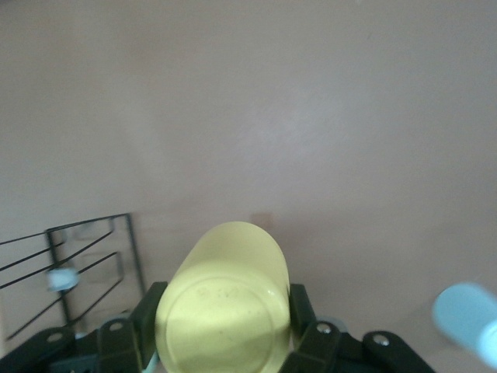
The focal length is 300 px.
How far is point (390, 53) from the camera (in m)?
0.400
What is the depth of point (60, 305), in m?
0.456
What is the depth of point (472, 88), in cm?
39.2
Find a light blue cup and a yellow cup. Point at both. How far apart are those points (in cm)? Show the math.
Light blue cup: pixel (464, 308), depth ≈ 36.7 cm
Yellow cup: pixel (223, 314), depth ≈ 12.2 cm
Offset in the image plane ≈ 29.2 cm
Depth offset = 36.7 − 12.2 = 24.5 cm
Distance = √(offset in the image plane² + depth offset²) = √(29.2² + 24.5²) = 38.1 cm
